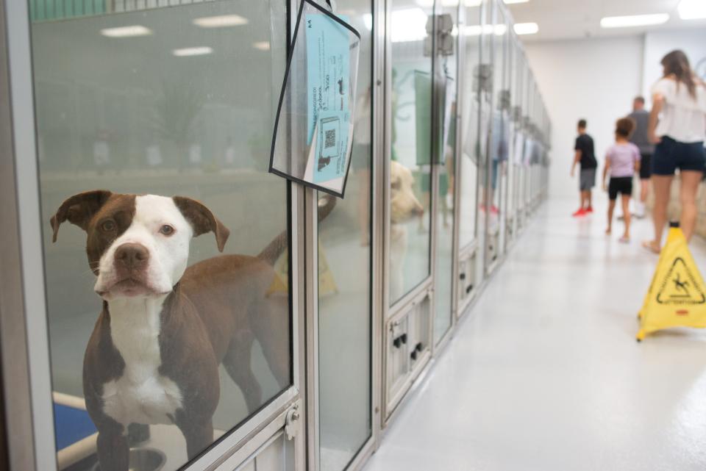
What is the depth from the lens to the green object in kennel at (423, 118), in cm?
223.8
